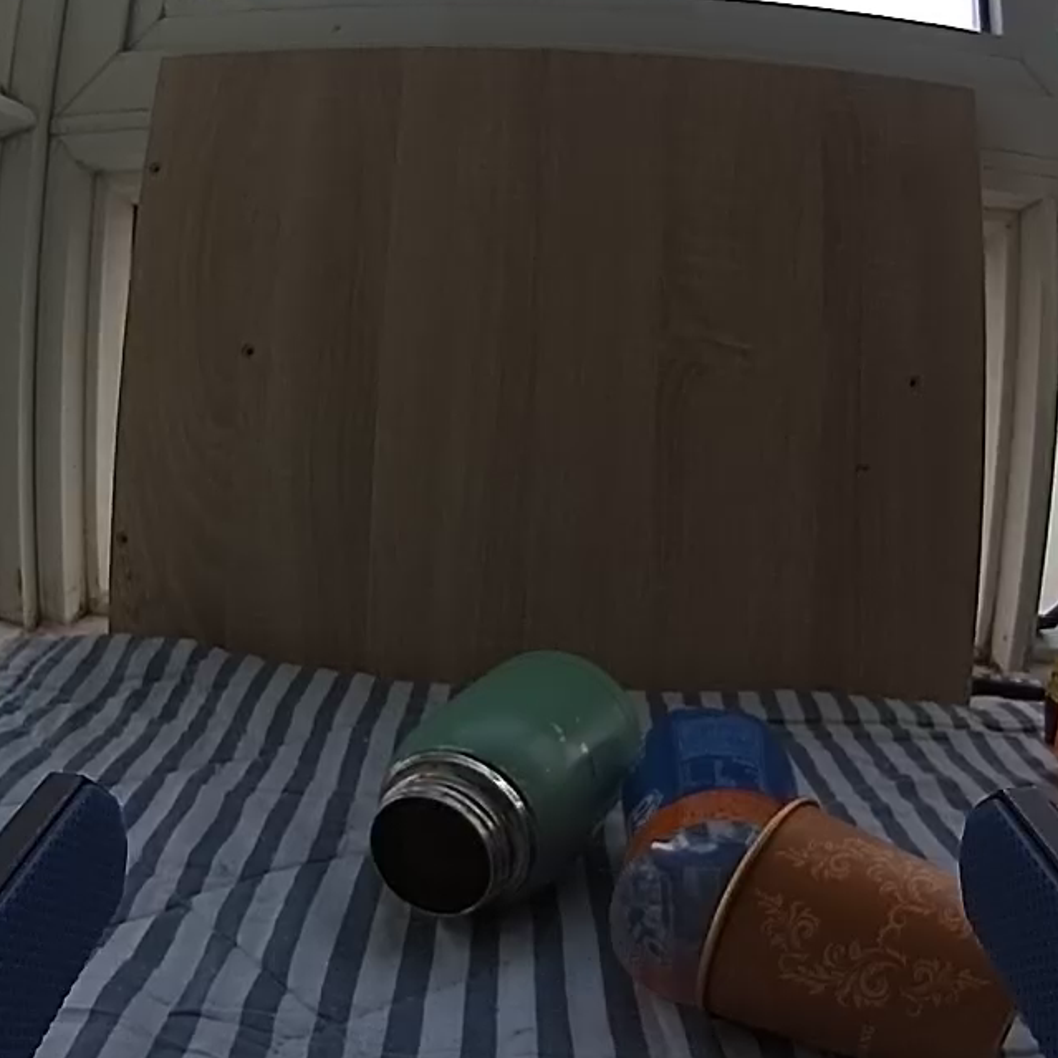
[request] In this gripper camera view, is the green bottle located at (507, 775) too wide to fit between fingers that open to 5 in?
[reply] No.
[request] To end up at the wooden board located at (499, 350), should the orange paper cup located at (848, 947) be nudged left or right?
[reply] Left.
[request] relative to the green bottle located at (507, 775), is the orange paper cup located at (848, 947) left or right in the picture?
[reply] Right.
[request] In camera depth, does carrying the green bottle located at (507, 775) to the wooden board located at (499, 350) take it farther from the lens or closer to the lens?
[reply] Farther.
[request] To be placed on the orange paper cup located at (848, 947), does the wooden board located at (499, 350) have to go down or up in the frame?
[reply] Down.
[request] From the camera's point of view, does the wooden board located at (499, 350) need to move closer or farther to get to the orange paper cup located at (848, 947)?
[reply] Closer.
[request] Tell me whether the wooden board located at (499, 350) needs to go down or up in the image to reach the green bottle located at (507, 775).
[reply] Down.
